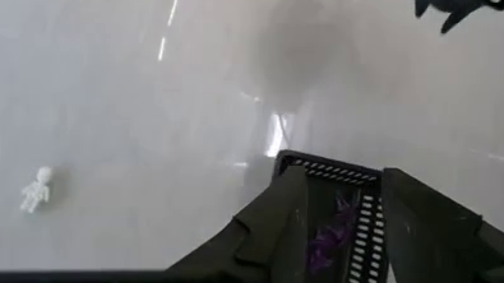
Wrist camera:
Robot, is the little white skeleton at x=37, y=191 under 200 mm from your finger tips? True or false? false
